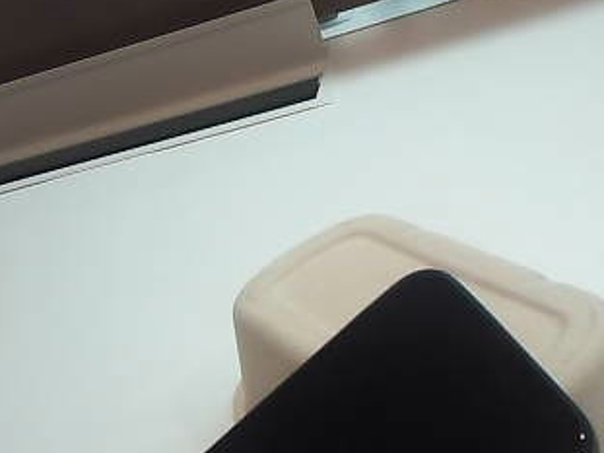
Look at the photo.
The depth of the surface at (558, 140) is 479 millimeters.
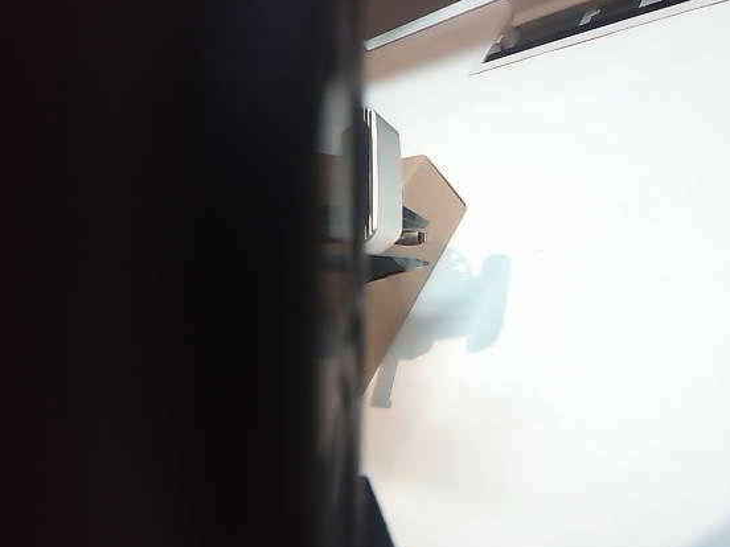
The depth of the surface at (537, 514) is 304 millimeters.
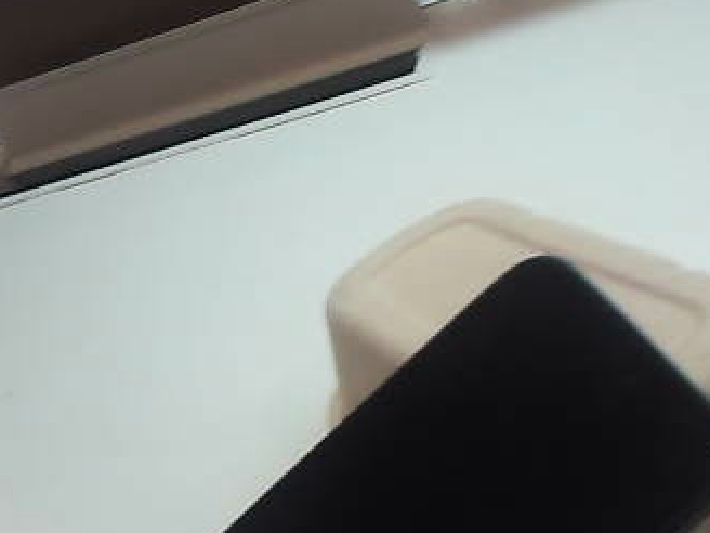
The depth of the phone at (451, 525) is 231 millimeters.
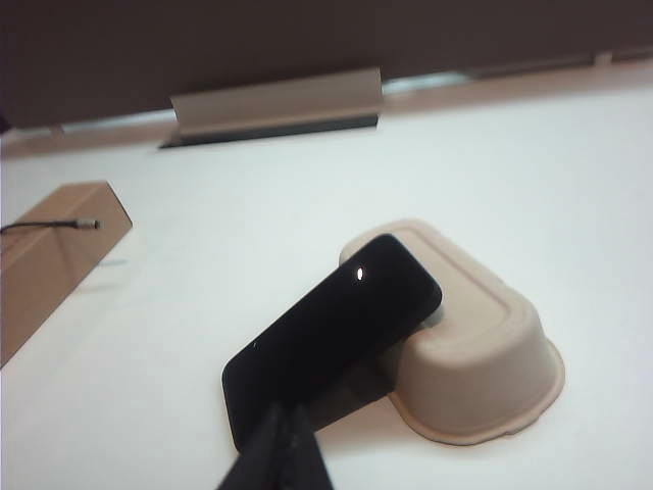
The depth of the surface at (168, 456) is 308 millimeters.
